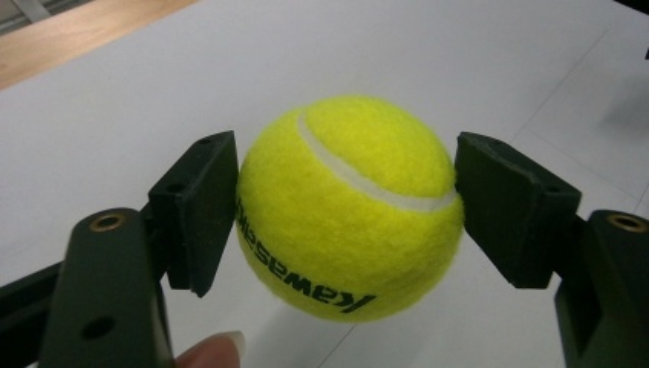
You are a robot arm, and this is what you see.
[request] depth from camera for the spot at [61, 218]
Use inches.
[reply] 7.9 in
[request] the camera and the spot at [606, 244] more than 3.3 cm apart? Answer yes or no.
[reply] yes
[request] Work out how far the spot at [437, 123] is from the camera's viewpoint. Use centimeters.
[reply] 26.1 cm
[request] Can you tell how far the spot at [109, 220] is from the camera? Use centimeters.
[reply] 7.6 cm
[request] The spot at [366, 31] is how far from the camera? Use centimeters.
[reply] 31.2 cm
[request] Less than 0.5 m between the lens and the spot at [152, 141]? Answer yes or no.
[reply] yes
